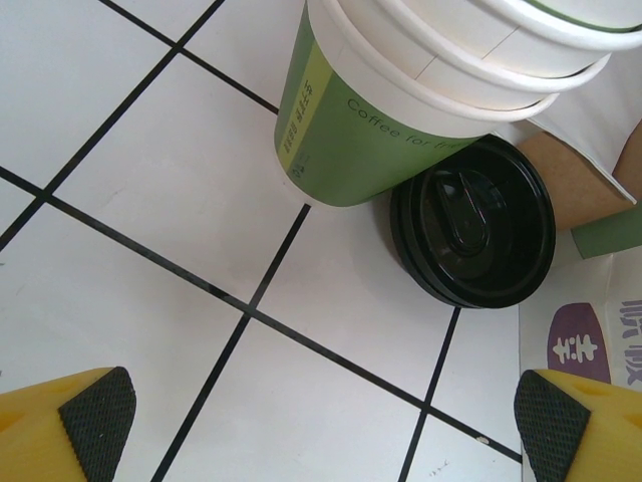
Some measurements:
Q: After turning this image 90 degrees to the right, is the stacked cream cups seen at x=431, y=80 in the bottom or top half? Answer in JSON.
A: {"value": "bottom"}
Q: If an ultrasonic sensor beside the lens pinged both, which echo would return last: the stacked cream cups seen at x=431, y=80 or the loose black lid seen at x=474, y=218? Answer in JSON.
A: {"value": "the loose black lid"}
